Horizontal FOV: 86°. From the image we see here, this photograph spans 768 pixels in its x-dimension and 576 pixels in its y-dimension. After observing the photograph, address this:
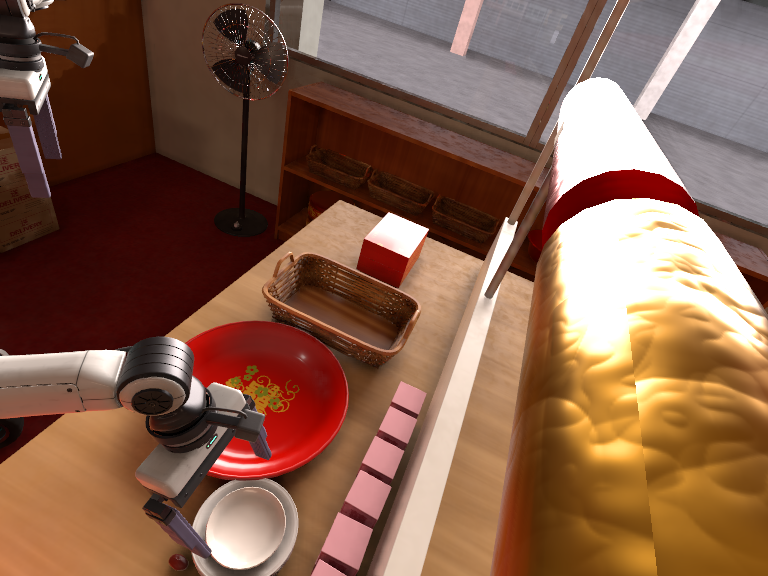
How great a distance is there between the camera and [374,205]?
2.22m

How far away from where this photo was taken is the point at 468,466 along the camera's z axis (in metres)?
0.81

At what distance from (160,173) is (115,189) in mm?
351

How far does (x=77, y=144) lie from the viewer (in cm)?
249.7

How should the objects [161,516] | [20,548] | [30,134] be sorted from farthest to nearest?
[30,134]
[20,548]
[161,516]

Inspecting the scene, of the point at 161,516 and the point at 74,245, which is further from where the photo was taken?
the point at 74,245

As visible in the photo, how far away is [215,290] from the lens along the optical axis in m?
2.13

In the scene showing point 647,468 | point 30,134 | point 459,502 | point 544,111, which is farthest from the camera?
point 544,111

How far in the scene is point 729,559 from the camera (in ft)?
0.23

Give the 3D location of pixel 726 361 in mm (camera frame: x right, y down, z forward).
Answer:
(90, 19, 108)

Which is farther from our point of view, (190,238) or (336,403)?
(190,238)

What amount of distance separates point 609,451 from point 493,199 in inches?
92.32

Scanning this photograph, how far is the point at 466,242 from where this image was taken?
214.0 cm

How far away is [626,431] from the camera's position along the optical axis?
97 millimetres

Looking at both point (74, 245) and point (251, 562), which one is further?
point (74, 245)

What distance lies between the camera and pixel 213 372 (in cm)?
83.1

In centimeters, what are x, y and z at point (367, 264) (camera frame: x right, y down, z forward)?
(-4.8, -6.8, 119.5)

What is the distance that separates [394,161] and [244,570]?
2169mm

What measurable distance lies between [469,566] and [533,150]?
196.6 centimetres

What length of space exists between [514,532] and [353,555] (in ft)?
1.80

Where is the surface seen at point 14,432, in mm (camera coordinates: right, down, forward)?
(-1176, 460, 1310)

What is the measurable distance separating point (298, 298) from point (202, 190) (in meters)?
2.16

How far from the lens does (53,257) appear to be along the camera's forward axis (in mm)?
2032
